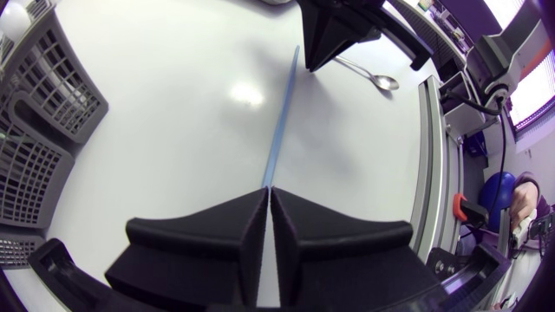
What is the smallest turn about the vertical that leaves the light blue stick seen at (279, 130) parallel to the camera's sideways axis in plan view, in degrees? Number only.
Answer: 77
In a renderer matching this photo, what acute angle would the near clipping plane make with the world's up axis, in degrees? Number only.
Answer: 67
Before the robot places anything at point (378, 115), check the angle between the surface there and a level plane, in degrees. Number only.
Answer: 0
